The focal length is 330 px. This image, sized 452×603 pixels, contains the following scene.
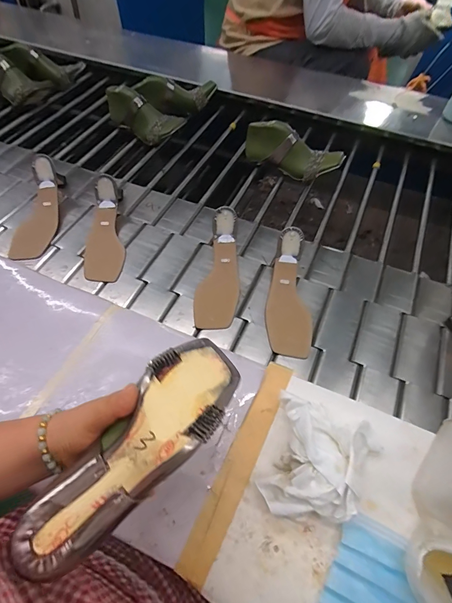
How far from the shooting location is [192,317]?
1.823ft

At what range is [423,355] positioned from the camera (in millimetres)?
530

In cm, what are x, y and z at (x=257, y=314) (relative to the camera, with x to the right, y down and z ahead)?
(5.3, 2.2, 56.5)

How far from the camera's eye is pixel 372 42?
3.287ft

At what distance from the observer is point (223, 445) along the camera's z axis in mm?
395

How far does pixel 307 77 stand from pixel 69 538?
1283 mm

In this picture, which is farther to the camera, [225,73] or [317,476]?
[225,73]

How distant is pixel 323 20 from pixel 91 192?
0.863 m

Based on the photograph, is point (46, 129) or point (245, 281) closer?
point (245, 281)

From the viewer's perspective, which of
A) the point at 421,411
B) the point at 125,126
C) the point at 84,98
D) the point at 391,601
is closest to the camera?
the point at 391,601

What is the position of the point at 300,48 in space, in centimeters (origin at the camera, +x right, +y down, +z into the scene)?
(23.9, -81.2, 107.6)

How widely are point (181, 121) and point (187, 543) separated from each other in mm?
799

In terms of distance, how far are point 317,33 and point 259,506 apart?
123.1 cm

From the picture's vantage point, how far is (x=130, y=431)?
0.872ft

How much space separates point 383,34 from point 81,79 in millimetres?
897

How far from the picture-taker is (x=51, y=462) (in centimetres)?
30.8

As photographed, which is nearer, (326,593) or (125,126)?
(326,593)

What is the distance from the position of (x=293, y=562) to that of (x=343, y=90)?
121.5 cm

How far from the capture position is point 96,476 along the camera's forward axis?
0.850 feet

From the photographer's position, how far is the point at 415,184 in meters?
0.842

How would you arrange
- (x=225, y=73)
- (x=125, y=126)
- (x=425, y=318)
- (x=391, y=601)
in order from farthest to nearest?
(x=225, y=73) → (x=125, y=126) → (x=425, y=318) → (x=391, y=601)

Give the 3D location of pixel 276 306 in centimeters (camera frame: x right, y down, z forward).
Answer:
(8.8, 0.9, 57.7)

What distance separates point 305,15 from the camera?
0.988 metres
